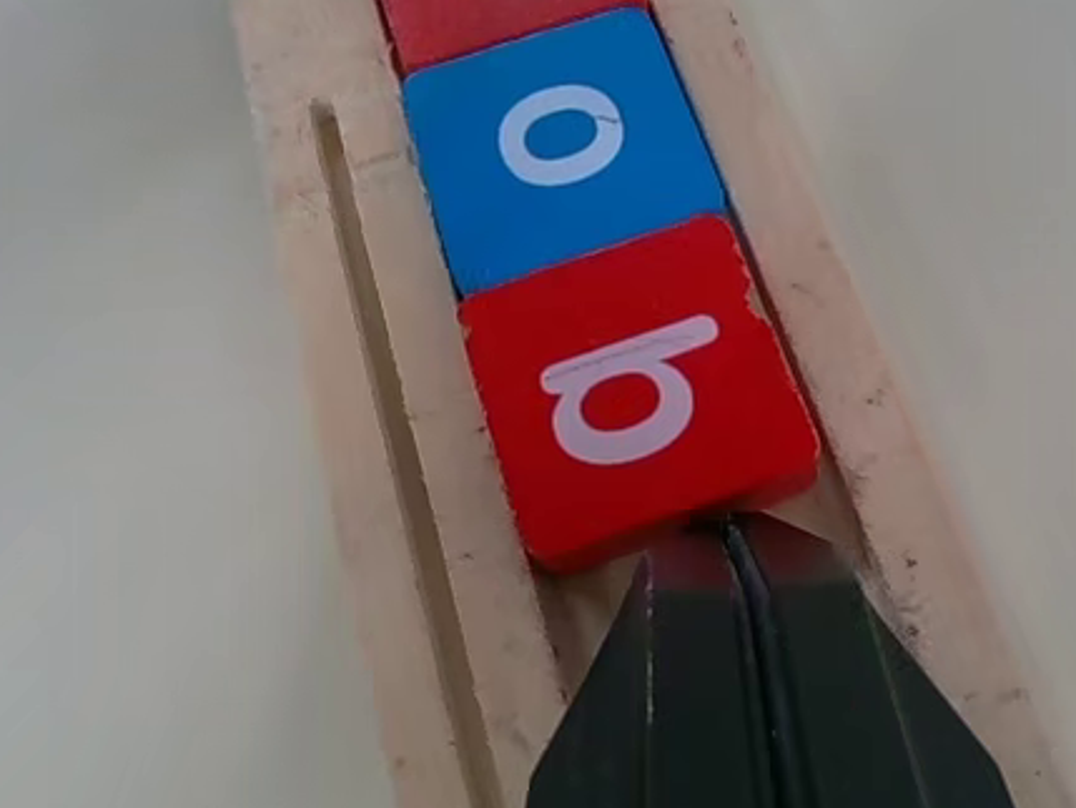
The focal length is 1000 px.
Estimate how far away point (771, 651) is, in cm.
6.9
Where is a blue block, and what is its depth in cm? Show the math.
Pixel: (558, 136)
Edges: (428, 188), (685, 102)
Apparent span = sqrt((685 - 428)^2 + (188 - 102)^2) = 271 px
Physical span: about 3.2 cm
Depth = focal length * physical span / apparent span = 1000 * 3.2 / 271 = 11.8 cm
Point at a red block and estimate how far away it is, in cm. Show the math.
Pixel: (635, 387)
Edges: (495, 441), (777, 345)
Apparent span = sqrt((777 - 495)^2 + (441 - 345)^2) = 298 px
Physical span: about 3.0 cm
Depth = focal length * physical span / apparent span = 1000 * 3.0 / 298 = 10.1 cm
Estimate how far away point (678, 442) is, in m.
0.10
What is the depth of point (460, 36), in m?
0.12
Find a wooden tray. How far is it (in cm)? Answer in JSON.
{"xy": [480, 643], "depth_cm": 10.2}
